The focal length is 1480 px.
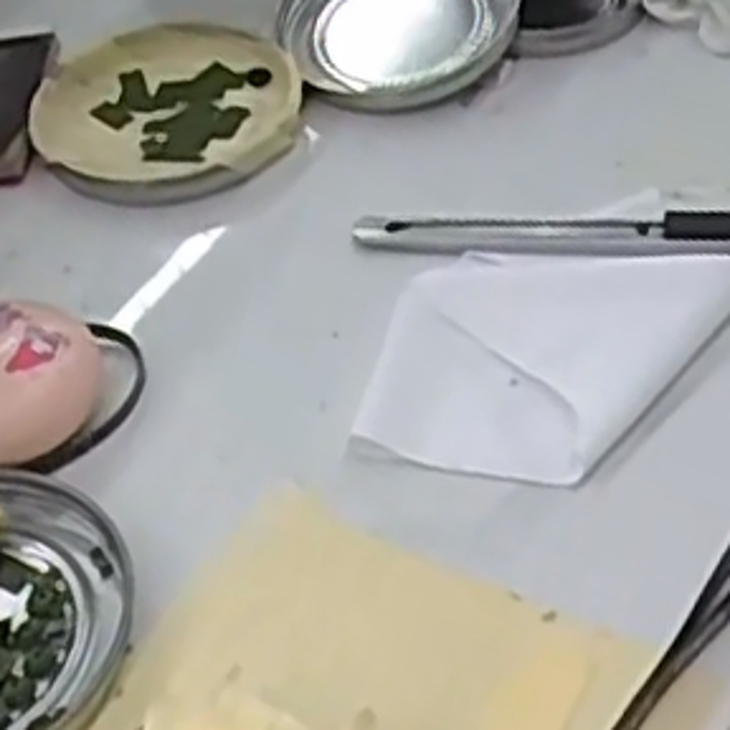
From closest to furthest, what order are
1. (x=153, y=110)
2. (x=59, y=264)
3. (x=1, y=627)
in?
(x=1, y=627)
(x=59, y=264)
(x=153, y=110)

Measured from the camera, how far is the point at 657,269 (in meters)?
0.381

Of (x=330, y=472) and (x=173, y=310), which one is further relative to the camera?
(x=173, y=310)

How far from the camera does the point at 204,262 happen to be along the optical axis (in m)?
0.409

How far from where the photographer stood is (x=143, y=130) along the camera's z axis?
1.486 feet

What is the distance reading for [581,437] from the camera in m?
0.346

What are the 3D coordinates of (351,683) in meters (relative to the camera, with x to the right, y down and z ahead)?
(-0.003, 0.065, 0.313)

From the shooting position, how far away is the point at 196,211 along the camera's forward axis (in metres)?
0.422

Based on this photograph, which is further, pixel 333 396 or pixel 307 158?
pixel 307 158

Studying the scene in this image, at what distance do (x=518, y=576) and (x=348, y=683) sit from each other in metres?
0.044

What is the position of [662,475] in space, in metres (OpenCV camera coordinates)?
(0.068, 0.025, 0.338)

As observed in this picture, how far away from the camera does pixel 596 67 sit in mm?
455

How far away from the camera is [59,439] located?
0.351 m

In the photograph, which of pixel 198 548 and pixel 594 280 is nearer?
pixel 198 548

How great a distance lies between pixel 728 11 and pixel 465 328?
149 millimetres

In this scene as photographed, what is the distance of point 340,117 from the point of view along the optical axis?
17.48 inches

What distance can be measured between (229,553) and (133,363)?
66 millimetres

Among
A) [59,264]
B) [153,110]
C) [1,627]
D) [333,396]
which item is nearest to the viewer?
[1,627]

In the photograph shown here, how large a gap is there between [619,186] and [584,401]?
0.083 metres

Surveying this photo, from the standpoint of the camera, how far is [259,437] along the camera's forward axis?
0.363 meters

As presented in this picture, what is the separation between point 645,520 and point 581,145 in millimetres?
137

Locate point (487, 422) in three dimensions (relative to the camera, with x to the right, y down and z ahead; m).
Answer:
(0.030, 0.013, 0.357)

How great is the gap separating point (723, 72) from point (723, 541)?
0.182 meters
